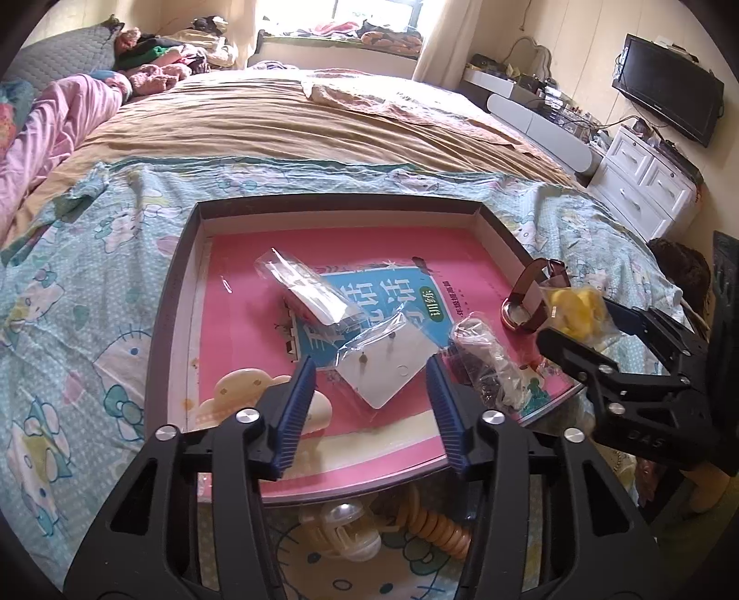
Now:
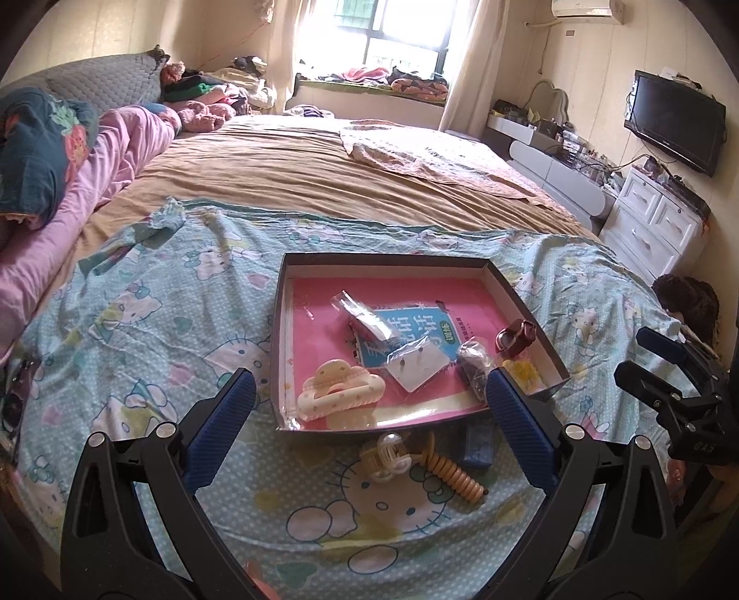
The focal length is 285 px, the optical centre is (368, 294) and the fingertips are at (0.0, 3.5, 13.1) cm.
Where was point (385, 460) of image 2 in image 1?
[335, 545]
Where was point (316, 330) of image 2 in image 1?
[234, 311]
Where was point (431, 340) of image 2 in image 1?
[408, 319]
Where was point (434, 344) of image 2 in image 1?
[414, 324]
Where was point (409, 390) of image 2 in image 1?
[375, 406]
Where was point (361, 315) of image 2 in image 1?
[298, 284]
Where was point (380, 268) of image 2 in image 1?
[332, 215]
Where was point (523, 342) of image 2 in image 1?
[541, 313]
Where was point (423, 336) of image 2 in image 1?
[396, 313]
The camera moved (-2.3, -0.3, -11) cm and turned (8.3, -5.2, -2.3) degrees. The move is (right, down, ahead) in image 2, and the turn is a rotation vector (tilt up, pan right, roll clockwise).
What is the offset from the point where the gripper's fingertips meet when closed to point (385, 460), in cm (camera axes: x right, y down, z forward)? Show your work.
Match in image 1: (335, 545)
Lens distortion: too large to triangulate
Depth: about 17.9 cm
Right of the camera: about 1.2 cm
Down from the camera: about 11.9 cm
From the fingertips = (right, down, depth) - fingertips = (1.2, 11.9, 17.9) - (0.0, 3.5, 13.1) = (1.2, 8.4, 4.8) cm
Between the fingers? no
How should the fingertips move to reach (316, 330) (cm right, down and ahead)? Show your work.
Match in image 1: (234, 311)
Lens distortion: too large to triangulate
Depth: about 30.1 cm
Right of the camera = (x - centre x) * depth / focal length = (316 - 368) * 30.1 / 285 = -5.5 cm
Down from the camera = (y - centre y) * depth / focal length = (330 - 294) * 30.1 / 285 = 3.8 cm
From the fingertips = (right, down, depth) - fingertips = (-5.5, 3.8, 30.1) - (0.0, 3.5, 13.1) = (-5.5, 0.3, 17.0) cm
Between the fingers? no
